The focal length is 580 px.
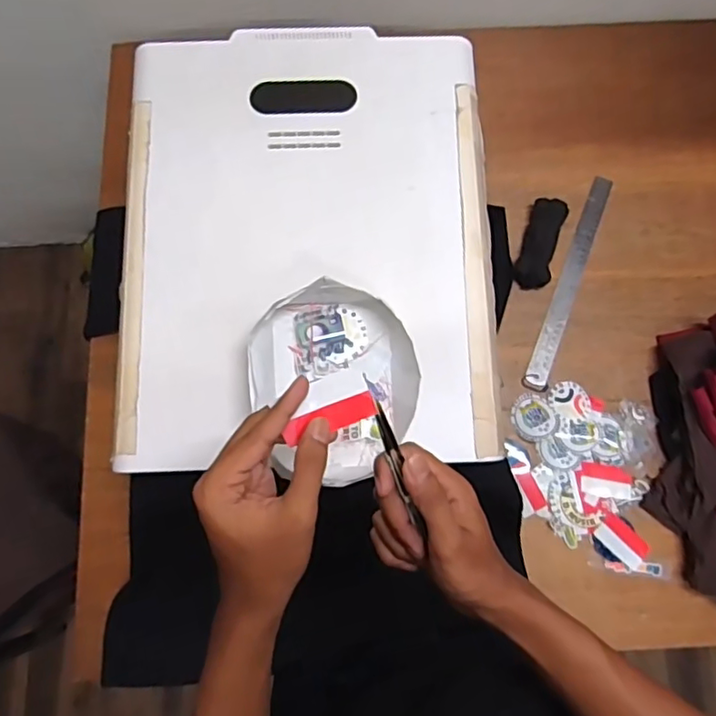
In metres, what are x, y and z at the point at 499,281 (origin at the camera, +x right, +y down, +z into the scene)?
(0.197, -0.107, 0.801)

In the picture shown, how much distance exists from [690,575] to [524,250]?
0.47 m

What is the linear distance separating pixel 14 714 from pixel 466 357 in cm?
147.4

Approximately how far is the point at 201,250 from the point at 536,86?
0.57m

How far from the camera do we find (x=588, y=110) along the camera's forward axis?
860mm

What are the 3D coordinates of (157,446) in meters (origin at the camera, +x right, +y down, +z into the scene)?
(-0.207, 0.092, 0.594)

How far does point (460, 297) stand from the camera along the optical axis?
620mm

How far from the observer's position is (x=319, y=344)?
0.60 meters

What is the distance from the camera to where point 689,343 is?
0.75m

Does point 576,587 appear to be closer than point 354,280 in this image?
No

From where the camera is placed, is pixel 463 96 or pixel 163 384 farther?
pixel 463 96

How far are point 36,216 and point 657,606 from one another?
1.76 m

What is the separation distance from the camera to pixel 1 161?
1.56 metres

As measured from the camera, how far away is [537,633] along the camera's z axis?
399mm

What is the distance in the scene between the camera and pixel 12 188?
1.61 meters

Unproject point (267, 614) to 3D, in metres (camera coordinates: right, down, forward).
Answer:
(-0.057, 0.162, 0.364)

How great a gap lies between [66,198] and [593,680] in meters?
1.75

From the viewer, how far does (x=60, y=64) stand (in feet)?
4.92

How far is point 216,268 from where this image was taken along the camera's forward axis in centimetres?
63.1

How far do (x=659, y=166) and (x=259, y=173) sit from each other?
0.59 m

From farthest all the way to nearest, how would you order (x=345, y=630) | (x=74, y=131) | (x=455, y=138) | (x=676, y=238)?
(x=74, y=131), (x=676, y=238), (x=455, y=138), (x=345, y=630)

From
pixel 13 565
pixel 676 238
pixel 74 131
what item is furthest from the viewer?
pixel 74 131

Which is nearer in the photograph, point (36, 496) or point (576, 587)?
point (576, 587)
